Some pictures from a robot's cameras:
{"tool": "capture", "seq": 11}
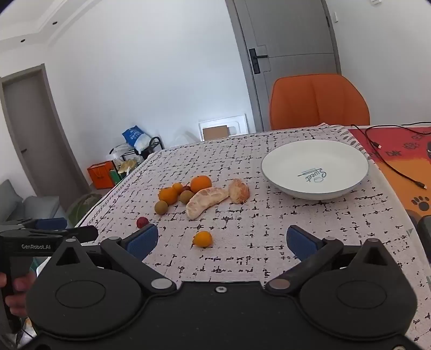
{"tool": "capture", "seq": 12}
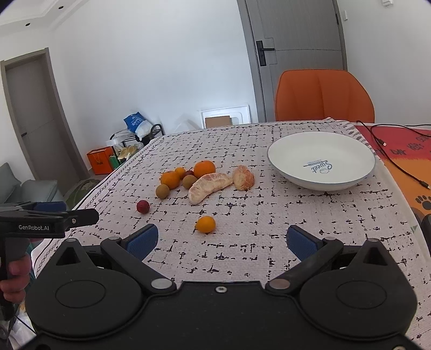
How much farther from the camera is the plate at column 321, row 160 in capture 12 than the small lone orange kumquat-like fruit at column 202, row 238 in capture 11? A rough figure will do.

93 millimeters

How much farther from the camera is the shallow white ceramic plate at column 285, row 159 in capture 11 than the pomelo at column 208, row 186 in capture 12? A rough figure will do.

57 millimeters

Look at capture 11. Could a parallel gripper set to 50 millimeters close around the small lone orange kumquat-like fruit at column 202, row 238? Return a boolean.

true

